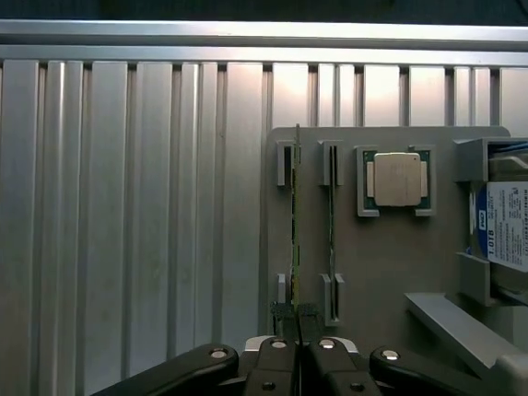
**To get to the square silver processor, must the blue-and-white label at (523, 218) move right or left in the picture?**
left

**Estimate the width of the square silver processor: is it above 20 mm?**
yes

